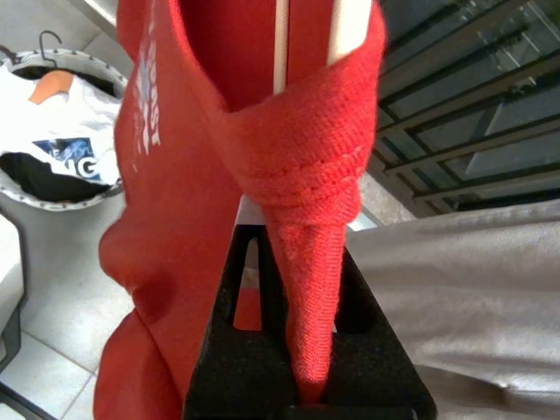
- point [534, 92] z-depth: 892mm
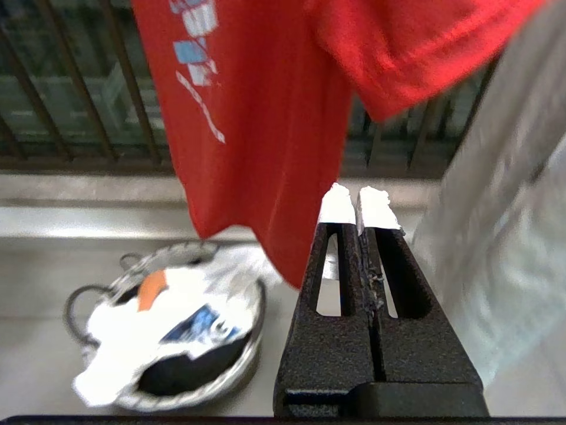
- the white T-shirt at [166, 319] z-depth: 858mm
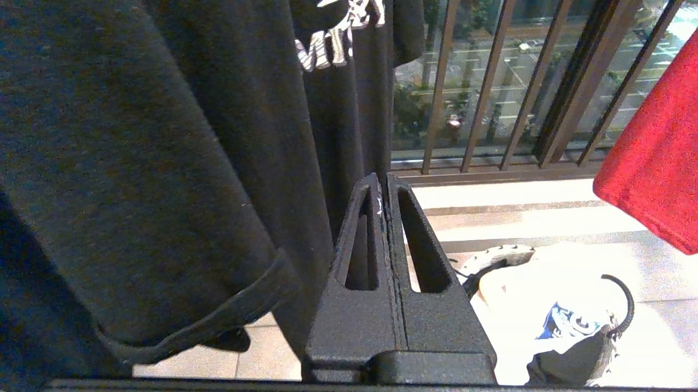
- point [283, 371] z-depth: 1049mm
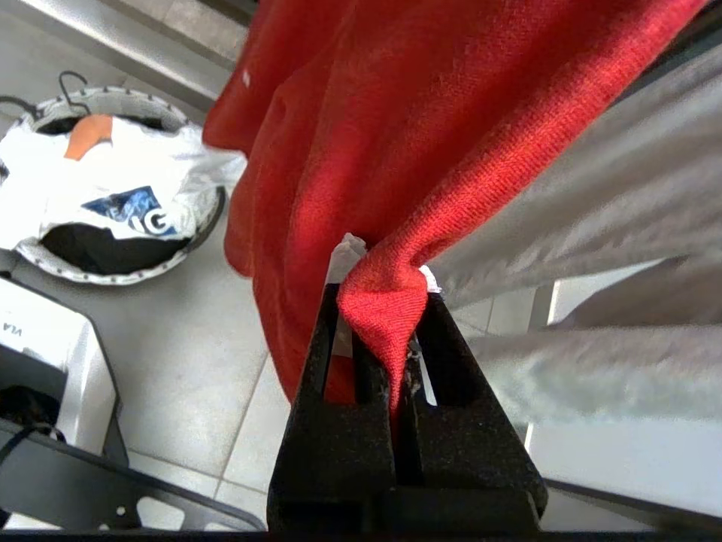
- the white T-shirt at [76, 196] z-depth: 818mm
